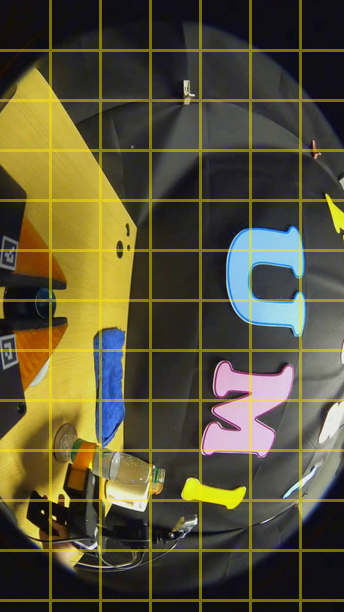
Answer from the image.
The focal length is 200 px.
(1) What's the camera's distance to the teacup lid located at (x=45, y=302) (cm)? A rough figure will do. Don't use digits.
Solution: Nine centimetres.
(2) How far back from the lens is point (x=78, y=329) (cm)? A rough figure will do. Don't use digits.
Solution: Thirty-four centimetres.
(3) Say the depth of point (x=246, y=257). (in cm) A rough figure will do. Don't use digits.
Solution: Fifty-one centimetres.
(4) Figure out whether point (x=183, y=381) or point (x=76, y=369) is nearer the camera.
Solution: Point (x=76, y=369).
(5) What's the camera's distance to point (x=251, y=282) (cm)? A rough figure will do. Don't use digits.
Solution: Fifty-one centimetres.
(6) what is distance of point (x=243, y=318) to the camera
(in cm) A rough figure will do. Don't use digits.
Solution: Fifty-one centimetres.
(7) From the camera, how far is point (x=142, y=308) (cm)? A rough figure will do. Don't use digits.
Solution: Sixty-one centimetres.
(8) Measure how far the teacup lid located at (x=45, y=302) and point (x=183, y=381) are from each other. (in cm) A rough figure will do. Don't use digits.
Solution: Fifty-three centimetres.
